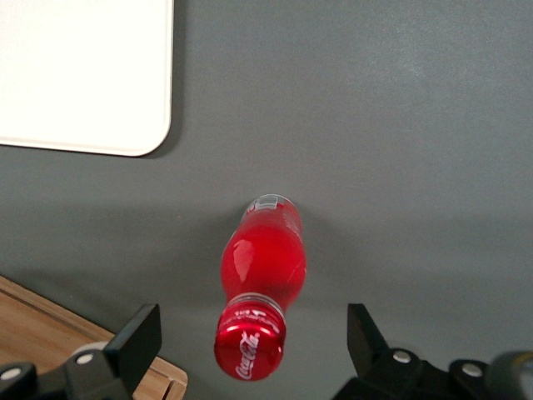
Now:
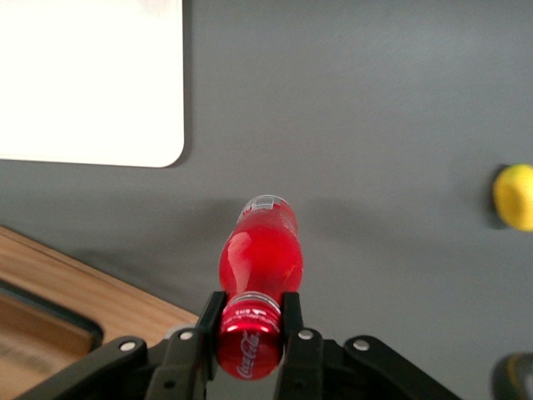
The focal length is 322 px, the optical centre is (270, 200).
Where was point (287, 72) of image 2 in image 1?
[321, 26]
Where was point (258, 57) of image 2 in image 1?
[280, 2]
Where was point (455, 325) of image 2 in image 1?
out of view
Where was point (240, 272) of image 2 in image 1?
moved
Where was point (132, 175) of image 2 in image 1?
[96, 167]
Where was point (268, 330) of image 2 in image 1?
moved
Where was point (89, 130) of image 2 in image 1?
[38, 101]
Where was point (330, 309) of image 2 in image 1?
hidden
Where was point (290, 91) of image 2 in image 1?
[323, 52]
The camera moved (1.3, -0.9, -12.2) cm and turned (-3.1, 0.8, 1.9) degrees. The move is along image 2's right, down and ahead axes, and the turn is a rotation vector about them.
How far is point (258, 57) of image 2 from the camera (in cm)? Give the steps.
Match in image 1: (280, 2)
Lens distortion: small
Without the rotation = (280, 2) rotated by (3.1, -0.8, -1.9) degrees = (269, -23)
Disparity in y = -23 - 57 = -80 px
Pixels from centre = -23 - 200 = -223 px
Depth = (focal length * move down - pixels from centre * move ahead) / disparity = (322 * (-0.9) - (-223) * (-12.2)) / (-80) = (-289.8 - 2720.6) / (-80) = -3010.4 / (-80) = 37.6 cm
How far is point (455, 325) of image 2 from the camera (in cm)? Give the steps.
Match in image 1: out of view, so can't triangulate
Estimated depth ~ 46.5 cm
